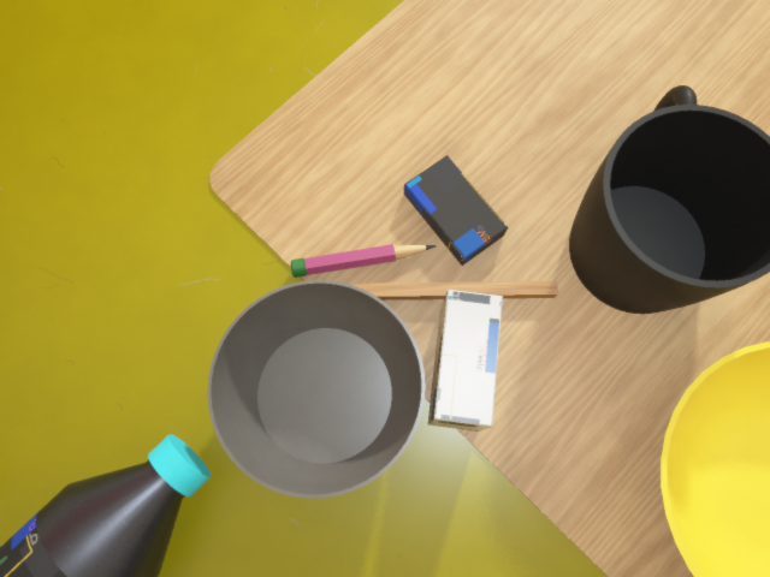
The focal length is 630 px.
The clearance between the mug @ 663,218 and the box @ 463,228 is 0.037 meters.
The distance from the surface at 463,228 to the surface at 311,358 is 0.116 meters.
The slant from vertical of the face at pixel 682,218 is 89 deg.
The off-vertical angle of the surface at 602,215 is 1 deg.
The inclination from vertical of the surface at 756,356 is 28 deg.
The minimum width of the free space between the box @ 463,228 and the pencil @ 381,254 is 0.006 meters.
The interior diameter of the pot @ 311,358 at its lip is 0.104 meters.
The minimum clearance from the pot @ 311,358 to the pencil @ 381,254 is 0.027 meters.
